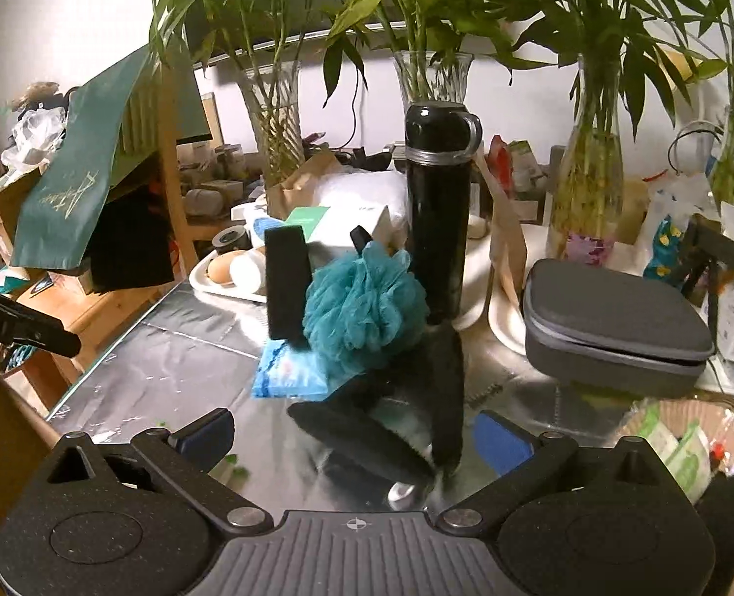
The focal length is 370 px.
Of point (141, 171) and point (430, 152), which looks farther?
point (141, 171)

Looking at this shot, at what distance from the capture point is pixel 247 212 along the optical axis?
0.627 m

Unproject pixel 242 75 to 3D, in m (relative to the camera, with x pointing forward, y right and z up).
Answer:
(0.467, -0.185, 0.343)

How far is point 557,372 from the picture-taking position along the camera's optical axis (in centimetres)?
29.7

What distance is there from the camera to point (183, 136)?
739 mm

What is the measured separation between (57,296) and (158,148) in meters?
0.398

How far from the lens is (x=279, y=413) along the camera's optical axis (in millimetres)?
337

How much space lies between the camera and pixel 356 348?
0.311 m

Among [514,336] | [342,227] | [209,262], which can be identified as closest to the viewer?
[514,336]

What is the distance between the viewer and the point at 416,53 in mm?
358

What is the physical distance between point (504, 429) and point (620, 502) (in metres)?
0.050

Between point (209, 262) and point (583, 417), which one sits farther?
point (209, 262)

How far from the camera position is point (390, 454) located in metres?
0.210

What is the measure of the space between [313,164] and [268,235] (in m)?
0.250

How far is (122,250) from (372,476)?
657 mm

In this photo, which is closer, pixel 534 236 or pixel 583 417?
pixel 583 417

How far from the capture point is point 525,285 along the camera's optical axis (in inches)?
14.95

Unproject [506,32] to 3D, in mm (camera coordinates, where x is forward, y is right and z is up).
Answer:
(292, 146, 281)

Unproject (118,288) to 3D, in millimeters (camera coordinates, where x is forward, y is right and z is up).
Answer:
(610, -487, 27)

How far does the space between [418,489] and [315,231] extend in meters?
0.305

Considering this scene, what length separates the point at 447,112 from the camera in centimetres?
28.1

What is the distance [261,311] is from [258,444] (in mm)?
197

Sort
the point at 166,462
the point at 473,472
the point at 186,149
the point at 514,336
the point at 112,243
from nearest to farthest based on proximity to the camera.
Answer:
1. the point at 166,462
2. the point at 473,472
3. the point at 514,336
4. the point at 112,243
5. the point at 186,149
